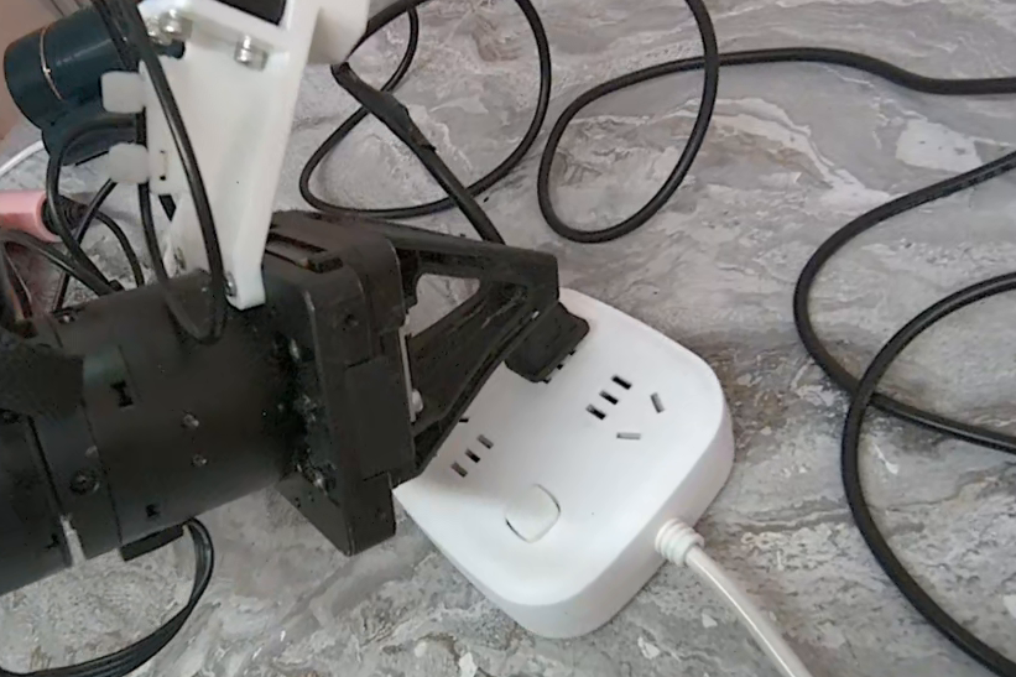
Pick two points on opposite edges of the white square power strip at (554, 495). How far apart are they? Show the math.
Actual size ~ 9.9 cm
Edge pixels: (478, 587), (680, 345)
Apparent size = sqrt((680 - 478)**2 + (587 - 345)**2) = 315 px
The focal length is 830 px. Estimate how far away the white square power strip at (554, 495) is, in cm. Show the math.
Depth = focal length * actual size / apparent size = 830 * 9.9 / 315 = 26.1 cm
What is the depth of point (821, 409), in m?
0.272
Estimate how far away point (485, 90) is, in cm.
44.9
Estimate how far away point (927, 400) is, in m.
0.259
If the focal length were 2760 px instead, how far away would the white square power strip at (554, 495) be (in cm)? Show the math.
Depth = focal length * actual size / apparent size = 2760 * 9.9 / 315 = 86.7 cm
